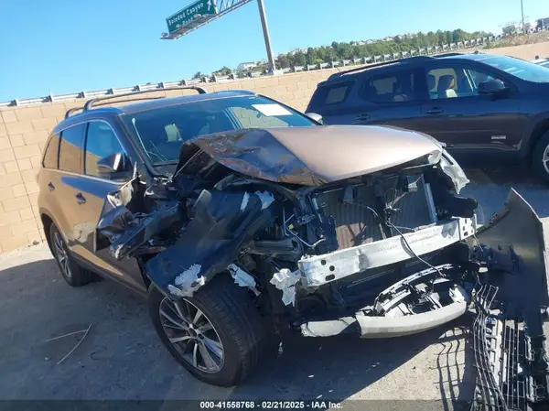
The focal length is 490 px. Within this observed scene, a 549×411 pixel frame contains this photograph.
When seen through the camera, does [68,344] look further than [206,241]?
Yes

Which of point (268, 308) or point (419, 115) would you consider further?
point (419, 115)

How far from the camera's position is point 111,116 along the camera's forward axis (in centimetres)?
413

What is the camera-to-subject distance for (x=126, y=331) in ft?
13.8

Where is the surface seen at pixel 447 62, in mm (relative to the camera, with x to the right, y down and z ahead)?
(2408, -1982, 6773)

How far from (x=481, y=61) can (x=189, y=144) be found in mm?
4932

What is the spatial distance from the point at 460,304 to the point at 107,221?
7.88ft

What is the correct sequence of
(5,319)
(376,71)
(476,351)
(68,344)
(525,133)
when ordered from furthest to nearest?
1. (376,71)
2. (525,133)
3. (5,319)
4. (68,344)
5. (476,351)

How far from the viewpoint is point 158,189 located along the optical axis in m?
3.38

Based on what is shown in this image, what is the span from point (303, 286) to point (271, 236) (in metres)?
0.37

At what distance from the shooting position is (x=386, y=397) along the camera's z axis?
113 inches

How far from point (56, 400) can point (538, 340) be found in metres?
3.13

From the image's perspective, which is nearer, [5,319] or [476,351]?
[476,351]

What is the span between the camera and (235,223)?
9.09 feet

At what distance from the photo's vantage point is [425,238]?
2.97m

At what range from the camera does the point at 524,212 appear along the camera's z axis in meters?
3.12

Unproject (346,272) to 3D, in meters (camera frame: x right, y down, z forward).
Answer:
(0.39, 0.36, 2.65)

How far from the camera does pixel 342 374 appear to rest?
3.12m

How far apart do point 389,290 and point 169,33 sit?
32.5 metres

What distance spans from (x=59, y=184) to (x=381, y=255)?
348 cm

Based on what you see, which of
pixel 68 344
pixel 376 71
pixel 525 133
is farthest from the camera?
pixel 376 71

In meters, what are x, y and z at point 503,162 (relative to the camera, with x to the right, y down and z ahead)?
(2.99, -0.56, 6.37)

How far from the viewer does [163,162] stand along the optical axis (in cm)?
372
